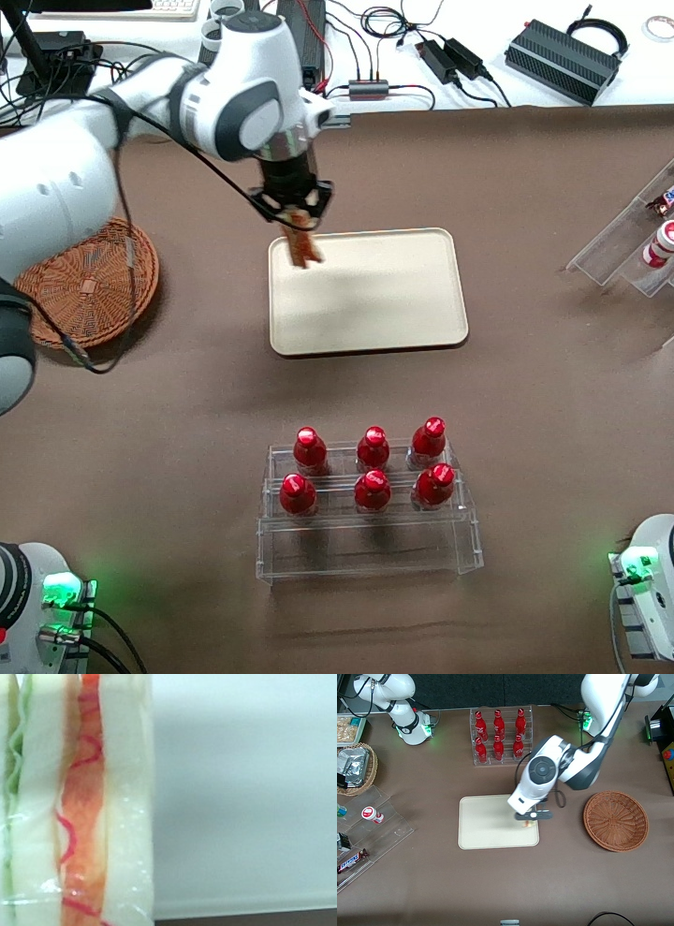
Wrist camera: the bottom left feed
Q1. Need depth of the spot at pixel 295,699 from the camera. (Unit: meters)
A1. 0.37 m

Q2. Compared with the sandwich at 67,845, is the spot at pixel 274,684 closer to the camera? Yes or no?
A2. No

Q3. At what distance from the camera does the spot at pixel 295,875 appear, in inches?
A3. 16 in

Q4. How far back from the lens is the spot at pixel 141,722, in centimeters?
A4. 12 cm

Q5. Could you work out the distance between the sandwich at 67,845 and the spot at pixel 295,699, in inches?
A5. 12 in

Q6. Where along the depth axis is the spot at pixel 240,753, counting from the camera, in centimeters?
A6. 37 cm

